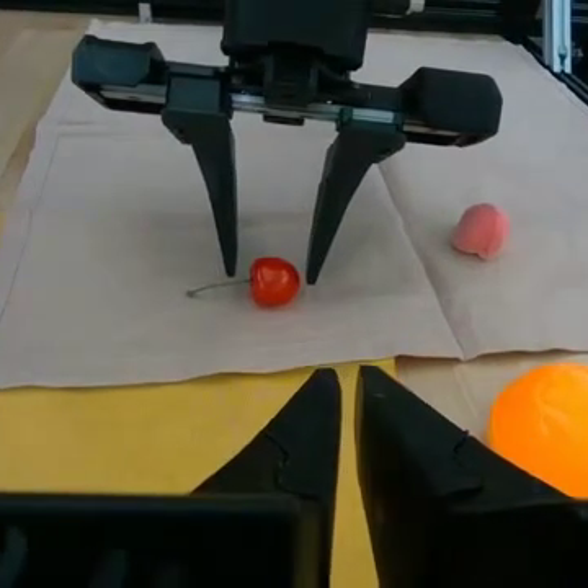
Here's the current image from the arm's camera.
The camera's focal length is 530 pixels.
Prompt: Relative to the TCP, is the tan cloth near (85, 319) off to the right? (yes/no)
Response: no

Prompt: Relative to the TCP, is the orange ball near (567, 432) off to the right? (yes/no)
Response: yes

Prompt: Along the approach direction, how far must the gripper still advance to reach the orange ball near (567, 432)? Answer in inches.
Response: 2.2 in

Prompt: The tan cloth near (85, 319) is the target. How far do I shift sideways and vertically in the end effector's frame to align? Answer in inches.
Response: left by 4.3 in, then down by 1.5 in

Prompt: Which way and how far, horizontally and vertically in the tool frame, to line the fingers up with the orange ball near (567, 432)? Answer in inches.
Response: right by 3.2 in, then down by 1.9 in

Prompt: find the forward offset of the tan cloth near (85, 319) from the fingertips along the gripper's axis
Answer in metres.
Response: 0.130 m

